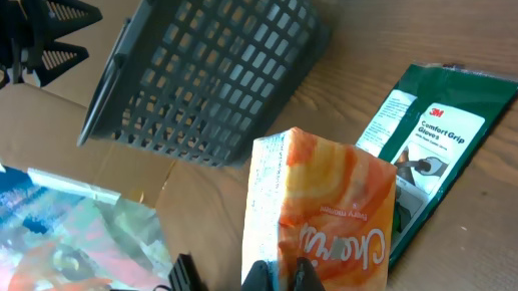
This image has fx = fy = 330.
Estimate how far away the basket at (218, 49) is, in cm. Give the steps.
True span: about 29.9 cm
Edge pixels: (110, 55), (298, 85)
Apparent span = sqrt((298 - 110)^2 + (85 - 55)^2) = 190 px
Depth = focal length * true span / apparent span = 330 * 29.9 / 190 = 51.9 cm
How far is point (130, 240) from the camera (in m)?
1.031
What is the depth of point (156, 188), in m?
0.996
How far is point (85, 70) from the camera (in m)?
0.804
